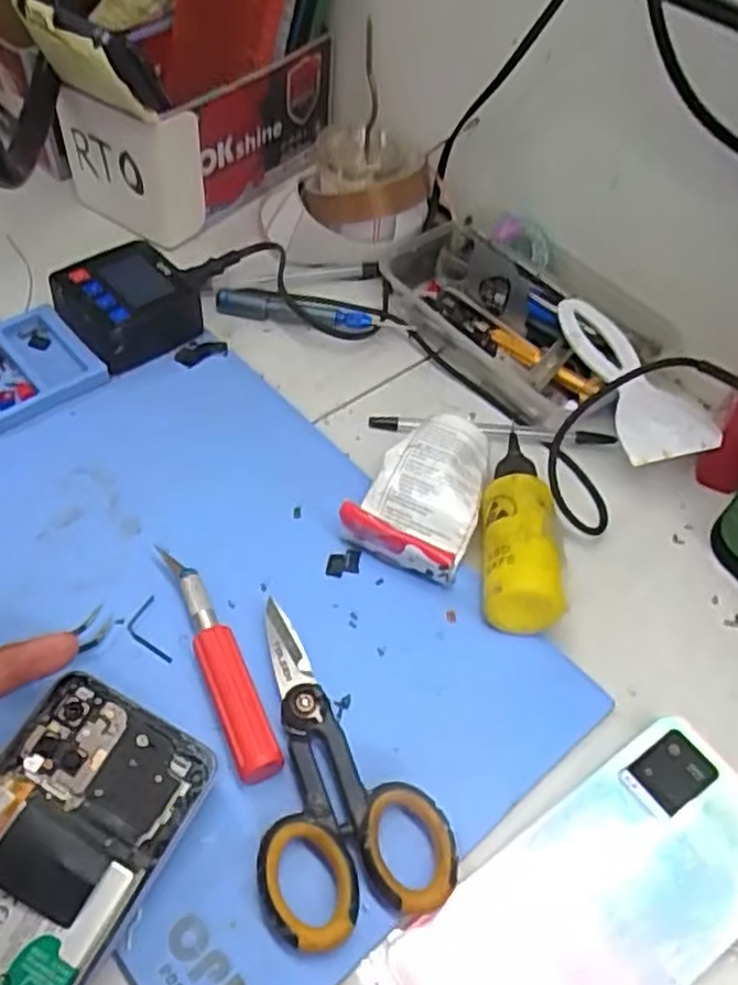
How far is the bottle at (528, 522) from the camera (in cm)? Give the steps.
Edges: (514, 434), (521, 635)
Actual size parallel to the image plane ≈ 10.1 cm
Size in the image = √((521 − 514)² + (635 − 434)²) = 201 px
Focal length ≈ 790 px
Depth = focal length × actual size / size in the image = 790 × 10.1 / 201 = 39.7 cm
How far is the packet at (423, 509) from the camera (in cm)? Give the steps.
Edges: (454, 414), (387, 561)
Actual size parallel to the image plane ≈ 8.3 cm
Size in the image = √((454 − 387)² + (561 − 414)²) = 162 px
Depth = focal length × actual size / size in the image = 790 × 8.3 / 162 = 40.5 cm
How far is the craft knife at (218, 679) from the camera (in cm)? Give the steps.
Edges: (168, 551), (250, 783)
Actual size parallel to the image plane ≈ 10.9 cm
Size in the image = √((250 − 168)² + (783 − 551)²) = 246 px
Depth = focal length × actual size / size in the image = 790 × 10.9 / 246 = 35.0 cm
